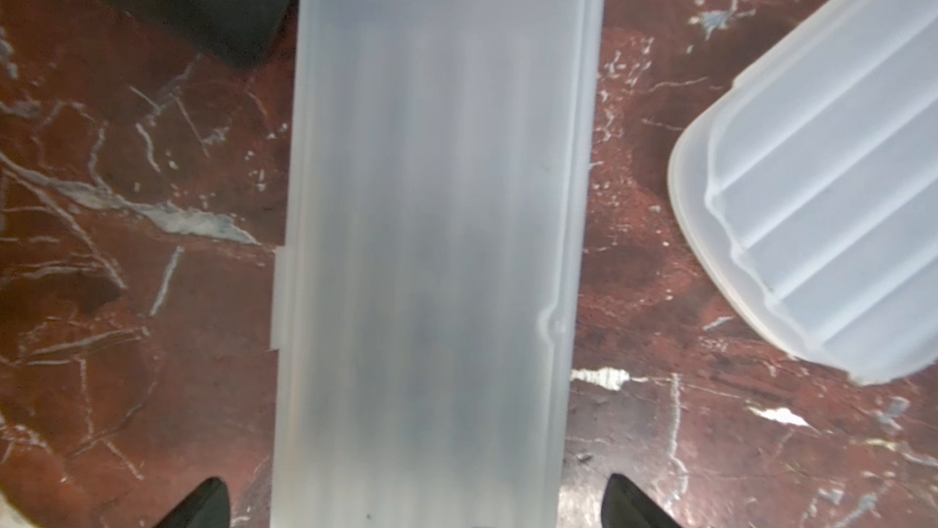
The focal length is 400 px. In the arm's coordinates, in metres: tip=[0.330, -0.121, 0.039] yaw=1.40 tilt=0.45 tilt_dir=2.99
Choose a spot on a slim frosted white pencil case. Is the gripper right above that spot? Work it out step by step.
Slim frosted white pencil case: at (437, 219)
Going straight down, the gripper lands at: (414, 470)
Error right in the picture ≈ 0.007 m
Error up in the picture ≈ 0.061 m
Picture right, in the arm's axes = (cos(yaw), sin(yaw)) = (cos(1.40), sin(1.40)) = (0.170, 0.985)
Picture up, in the arm's axes = (-sin(yaw), cos(yaw)) = (-0.985, 0.170)
Move = error right · picture right + error up · picture up = 0.007 · (0.170, 0.985) + 0.061 · (-0.985, 0.170) = (-0.059, 0.017) m
Goal = tip + move = (0.330, -0.121) + (-0.059, 0.017) = (0.271, -0.104) m
Length of the move = √((-0.059)² + 0.017²) = 0.061 m
Lined up (within 0.02 m)? 0.061 ≥ 0.02, so no
